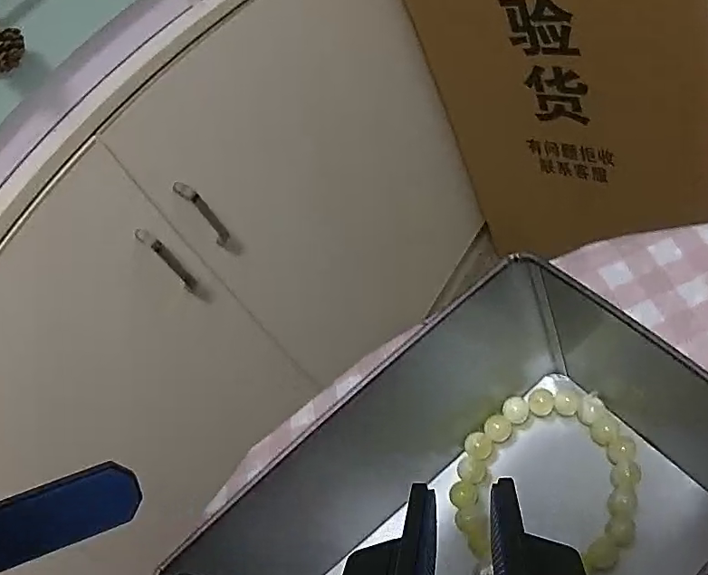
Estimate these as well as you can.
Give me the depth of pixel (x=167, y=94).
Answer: That's 58.6 cm.
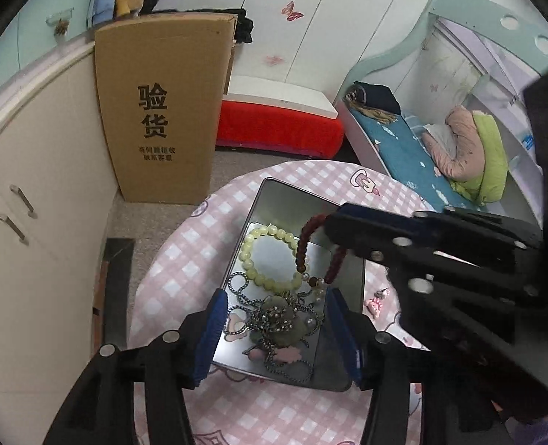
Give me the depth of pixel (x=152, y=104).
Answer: That's 61.2 cm.
